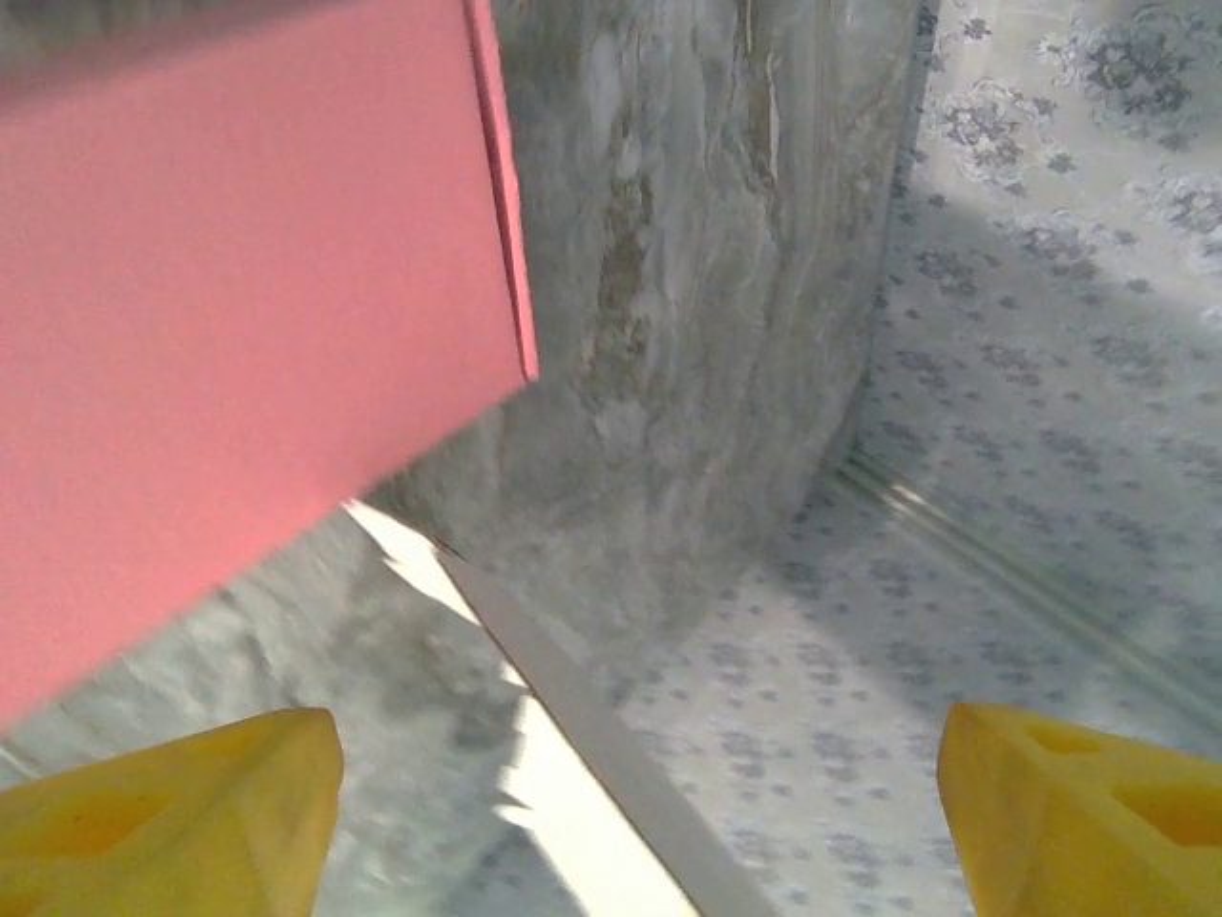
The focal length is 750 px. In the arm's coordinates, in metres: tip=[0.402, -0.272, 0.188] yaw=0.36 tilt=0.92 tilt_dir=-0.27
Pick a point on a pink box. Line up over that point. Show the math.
Pink box: at (230, 325)
Spot straight below the gripper: (149, 274)
Offset right in the image ≈ 0.009 m
Offset up in the image ≈ -0.018 m
Image right, in the arm's axes = (cos(yaw), sin(yaw)) = (cos(0.36), sin(0.36)) = (0.936, 0.352)
Image up, in the arm's axes = (-sin(yaw), cos(yaw)) = (-0.352, 0.936)
Move = offset right × image right + offset up × image up = 0.009 × (0.936, 0.352) + (-0.018) × (-0.352, 0.936) = (0.015, -0.014) m
Target = tip + move = (0.402, -0.272) + (0.015, -0.014) = (0.417, -0.286) m
Distance to move = √(0.015² + (-0.014)²) = 0.021 m
Lined up to begin with (within 0.02 m)? 0.021 ≥ 0.02, so no
